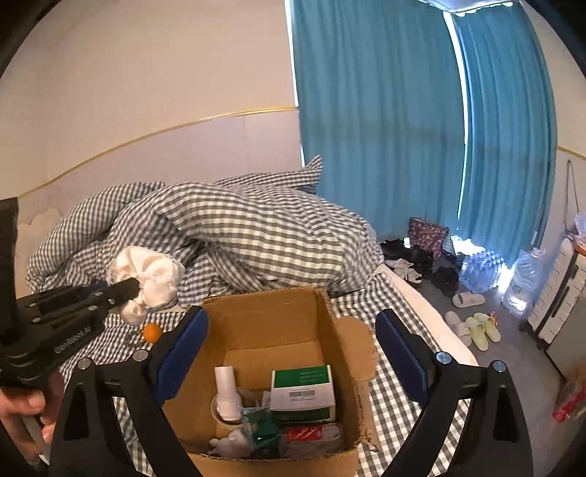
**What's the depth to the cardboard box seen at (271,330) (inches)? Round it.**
17 inches

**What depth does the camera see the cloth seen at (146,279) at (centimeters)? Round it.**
16 centimeters

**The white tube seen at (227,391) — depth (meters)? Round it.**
0.31 meters

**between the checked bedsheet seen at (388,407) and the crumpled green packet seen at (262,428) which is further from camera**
the checked bedsheet

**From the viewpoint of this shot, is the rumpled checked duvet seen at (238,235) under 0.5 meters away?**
yes

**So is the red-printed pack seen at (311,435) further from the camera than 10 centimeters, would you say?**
yes

